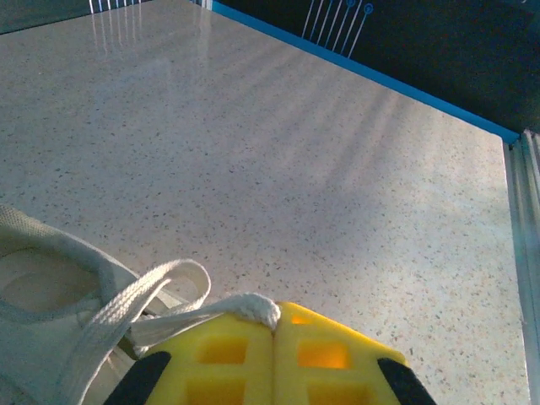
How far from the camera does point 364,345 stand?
2.66 inches

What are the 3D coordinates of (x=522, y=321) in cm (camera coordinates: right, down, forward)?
(23.9, 11.3, 30.7)

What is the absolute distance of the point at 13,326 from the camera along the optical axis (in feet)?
0.486

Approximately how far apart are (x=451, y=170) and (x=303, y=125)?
0.726ft

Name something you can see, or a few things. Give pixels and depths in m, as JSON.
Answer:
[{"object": "shoelace", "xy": [252, 310], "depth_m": 0.083}]

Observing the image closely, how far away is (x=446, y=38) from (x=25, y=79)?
0.667m

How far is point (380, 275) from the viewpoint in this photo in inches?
12.10

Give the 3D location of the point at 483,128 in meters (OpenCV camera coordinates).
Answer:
(0.410, -0.141, 0.623)

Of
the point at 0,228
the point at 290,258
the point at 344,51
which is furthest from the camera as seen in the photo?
the point at 344,51

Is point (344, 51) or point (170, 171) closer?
point (170, 171)

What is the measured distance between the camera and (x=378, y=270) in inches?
12.24

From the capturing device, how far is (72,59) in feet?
1.439

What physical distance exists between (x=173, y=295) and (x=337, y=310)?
0.435 ft

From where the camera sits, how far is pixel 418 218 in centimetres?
37.6

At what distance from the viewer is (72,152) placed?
0.326 metres

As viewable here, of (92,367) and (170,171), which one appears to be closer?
(92,367)

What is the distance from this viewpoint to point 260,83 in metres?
0.510

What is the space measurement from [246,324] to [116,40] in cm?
55.9
